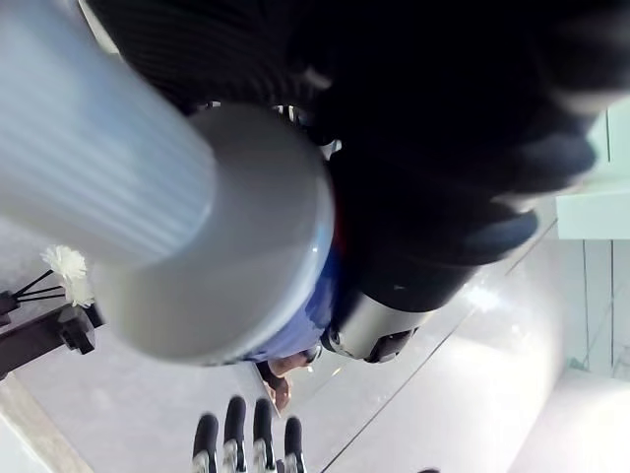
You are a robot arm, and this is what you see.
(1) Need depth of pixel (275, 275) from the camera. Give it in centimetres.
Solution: In camera coordinates, pixel (275, 275) has a depth of 6.1 cm.
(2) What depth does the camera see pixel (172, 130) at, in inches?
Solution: Looking through the camera, pixel (172, 130) is about 2.1 in away.
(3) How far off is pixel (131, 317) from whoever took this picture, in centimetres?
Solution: The camera is separated from pixel (131, 317) by 6.4 cm.
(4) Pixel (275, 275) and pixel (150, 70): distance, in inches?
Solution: Straight-line distance, pixel (275, 275) to pixel (150, 70): 2.1 in.
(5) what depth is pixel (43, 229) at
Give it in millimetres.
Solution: The depth of pixel (43, 229) is 50 mm.
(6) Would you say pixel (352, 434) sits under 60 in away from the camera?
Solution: Yes
